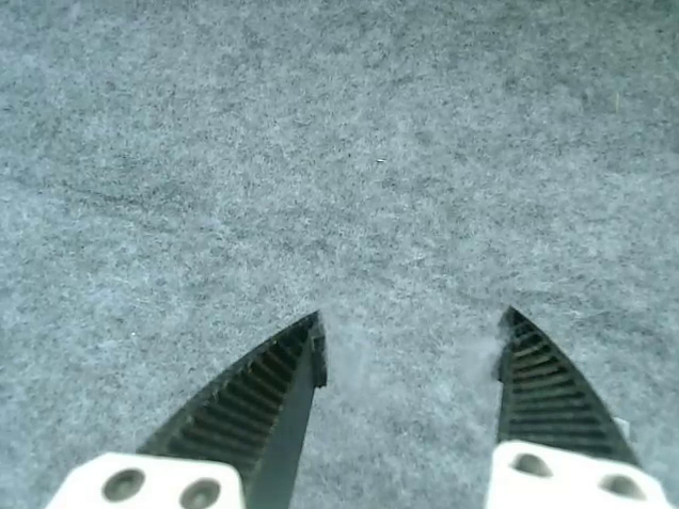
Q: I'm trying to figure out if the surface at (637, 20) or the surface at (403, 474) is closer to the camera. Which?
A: the surface at (403, 474)
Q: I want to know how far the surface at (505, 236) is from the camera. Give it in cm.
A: 18.1 cm
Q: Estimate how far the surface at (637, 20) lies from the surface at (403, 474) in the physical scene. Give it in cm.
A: 21.3 cm
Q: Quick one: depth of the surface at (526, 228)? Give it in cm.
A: 18.2 cm
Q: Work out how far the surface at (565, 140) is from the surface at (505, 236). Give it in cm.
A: 4.9 cm
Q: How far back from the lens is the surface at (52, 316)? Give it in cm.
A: 17.1 cm
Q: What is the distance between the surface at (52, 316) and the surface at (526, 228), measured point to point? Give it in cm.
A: 17.5 cm
